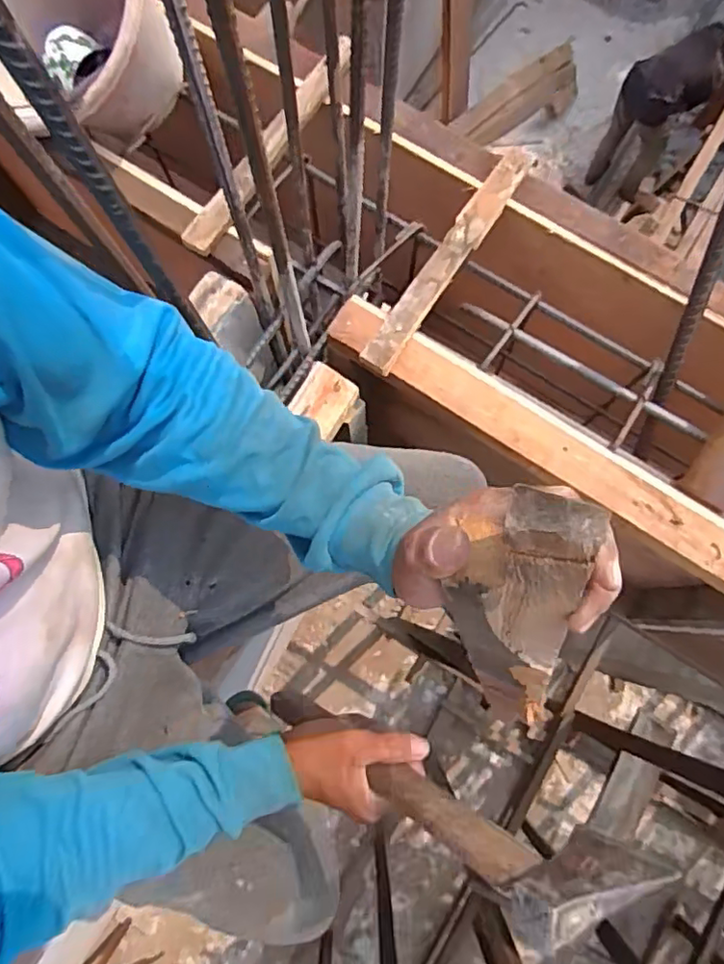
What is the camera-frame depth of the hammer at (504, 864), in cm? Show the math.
Opposite edges: (270, 700), (677, 887)
True span parallel to the image plane ≈ 32.8 cm
Span in pixels = √((677 - 270)² + (887 - 700)²) = 448 px
Focal length ≈ 600 px
Distance from the camera = focal length × true span / span in pixels = 600 × 32.8 / 448 = 43.9 cm
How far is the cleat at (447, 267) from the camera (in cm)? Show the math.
Opposite edges: (524, 151), (370, 367)
True span parallel to the image plane ≈ 30.9 cm
Span in pixels = √((524 - 370)² + (367 - 151)²) = 265 px
Distance from the camera = focal length × true span / span in pixels = 600 × 30.9 / 265 = 70.0 cm
